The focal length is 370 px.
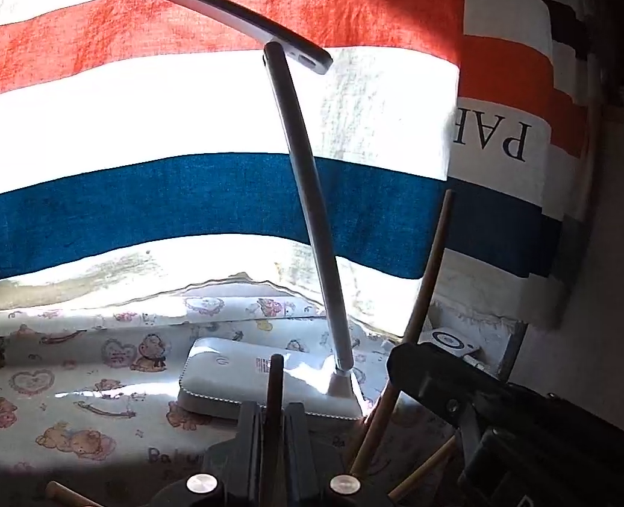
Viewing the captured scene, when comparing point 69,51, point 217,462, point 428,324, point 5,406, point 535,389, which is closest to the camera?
point 217,462

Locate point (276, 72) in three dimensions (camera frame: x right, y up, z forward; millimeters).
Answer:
(-17, 108, 200)

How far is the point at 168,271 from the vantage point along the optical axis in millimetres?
272

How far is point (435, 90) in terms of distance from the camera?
8.14 inches

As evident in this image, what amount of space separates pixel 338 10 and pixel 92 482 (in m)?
0.322

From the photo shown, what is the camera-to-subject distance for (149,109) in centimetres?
22.7

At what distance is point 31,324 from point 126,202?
11.7cm

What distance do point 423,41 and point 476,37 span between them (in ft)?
0.432

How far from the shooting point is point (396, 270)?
0.754 feet

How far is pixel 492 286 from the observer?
0.987 ft

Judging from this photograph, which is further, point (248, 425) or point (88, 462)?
point (88, 462)

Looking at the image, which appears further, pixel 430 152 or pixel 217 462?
pixel 430 152

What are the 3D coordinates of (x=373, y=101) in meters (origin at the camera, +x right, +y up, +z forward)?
(0.039, 0.093, 0.211)

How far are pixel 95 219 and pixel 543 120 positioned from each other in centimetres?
36.8

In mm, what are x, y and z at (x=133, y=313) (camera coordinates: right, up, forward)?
(-139, -44, 261)

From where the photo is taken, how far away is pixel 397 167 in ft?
0.707

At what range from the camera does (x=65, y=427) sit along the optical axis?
0.166 m

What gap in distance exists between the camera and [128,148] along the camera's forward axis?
229 mm

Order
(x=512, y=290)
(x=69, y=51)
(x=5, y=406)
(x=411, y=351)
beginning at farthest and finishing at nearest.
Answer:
(x=512, y=290) → (x=69, y=51) → (x=5, y=406) → (x=411, y=351)

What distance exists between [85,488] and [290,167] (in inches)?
9.69

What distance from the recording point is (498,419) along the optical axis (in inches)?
3.63

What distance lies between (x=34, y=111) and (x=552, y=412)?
34.1 cm
